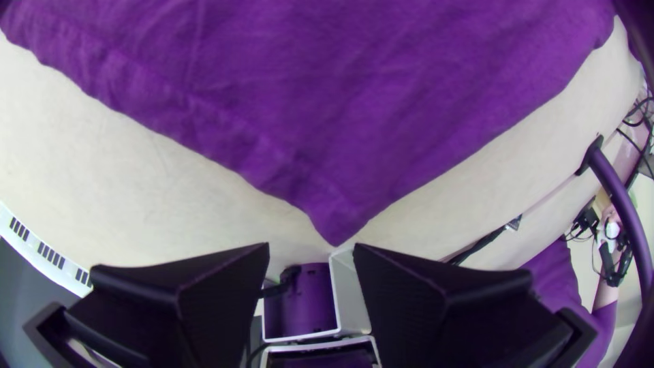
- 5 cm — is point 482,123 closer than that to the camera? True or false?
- False.
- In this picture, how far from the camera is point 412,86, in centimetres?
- 7.4 cm.
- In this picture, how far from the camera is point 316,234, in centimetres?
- 14.3 cm.
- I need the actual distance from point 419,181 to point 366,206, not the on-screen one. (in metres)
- 0.030 m.
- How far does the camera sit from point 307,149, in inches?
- 3.6 in.
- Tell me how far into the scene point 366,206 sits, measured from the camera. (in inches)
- 4.5 in.
